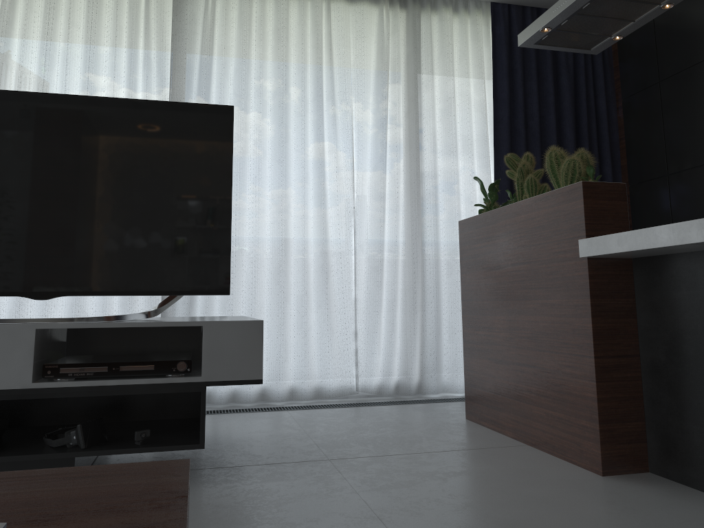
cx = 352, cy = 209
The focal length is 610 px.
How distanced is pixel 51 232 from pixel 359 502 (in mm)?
1325

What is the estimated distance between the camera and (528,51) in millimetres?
4135

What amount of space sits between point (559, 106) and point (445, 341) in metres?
1.79

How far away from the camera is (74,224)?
2.07m

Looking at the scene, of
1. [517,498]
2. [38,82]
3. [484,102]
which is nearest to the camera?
[517,498]

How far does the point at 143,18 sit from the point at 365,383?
2.54 meters

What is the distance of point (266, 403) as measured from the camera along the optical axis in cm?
344

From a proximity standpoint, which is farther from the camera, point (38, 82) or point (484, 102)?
point (484, 102)

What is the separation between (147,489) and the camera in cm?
71

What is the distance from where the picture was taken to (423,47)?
4030mm

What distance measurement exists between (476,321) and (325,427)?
848mm

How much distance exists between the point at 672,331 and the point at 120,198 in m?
1.88

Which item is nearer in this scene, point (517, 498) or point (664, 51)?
point (517, 498)

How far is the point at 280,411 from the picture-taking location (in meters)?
3.19

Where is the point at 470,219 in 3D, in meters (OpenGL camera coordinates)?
(0.57, -0.05, -2.94)

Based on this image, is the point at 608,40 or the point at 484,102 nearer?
the point at 608,40

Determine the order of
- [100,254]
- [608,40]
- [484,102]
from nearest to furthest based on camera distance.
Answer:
[100,254]
[608,40]
[484,102]

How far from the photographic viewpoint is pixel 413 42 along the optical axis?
156 inches

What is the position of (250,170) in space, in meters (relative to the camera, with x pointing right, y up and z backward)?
(-0.60, 0.23, -3.62)

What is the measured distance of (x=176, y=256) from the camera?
214 cm

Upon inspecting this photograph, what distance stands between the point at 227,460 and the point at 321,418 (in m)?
0.86

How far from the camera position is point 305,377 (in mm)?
3471

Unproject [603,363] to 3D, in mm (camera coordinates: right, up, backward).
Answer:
(829, -507, -2004)
